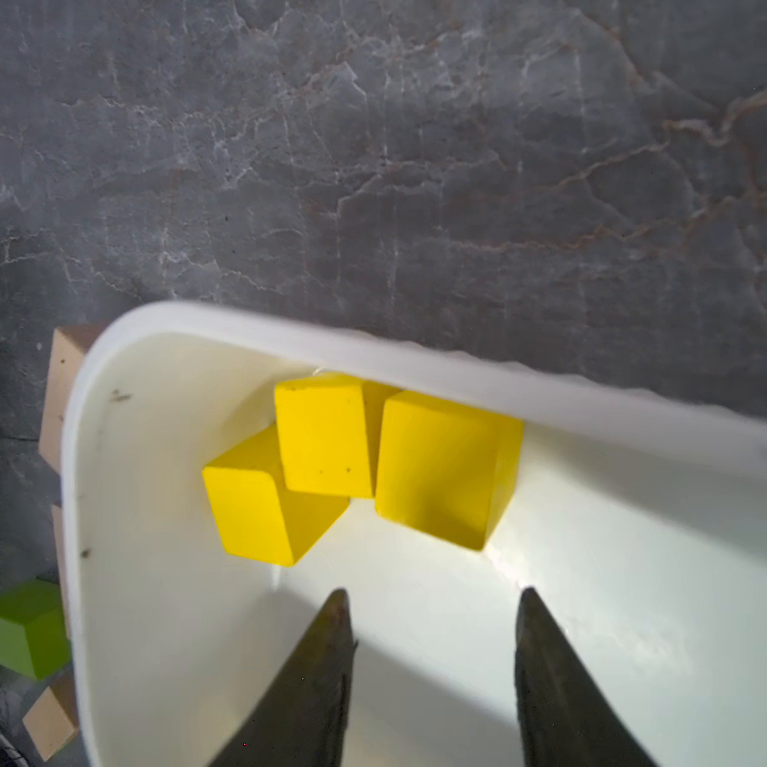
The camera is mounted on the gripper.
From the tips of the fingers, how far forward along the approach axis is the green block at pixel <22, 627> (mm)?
79 mm.
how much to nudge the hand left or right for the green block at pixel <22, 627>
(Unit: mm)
211 mm to the left.
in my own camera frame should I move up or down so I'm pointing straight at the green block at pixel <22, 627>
Down.
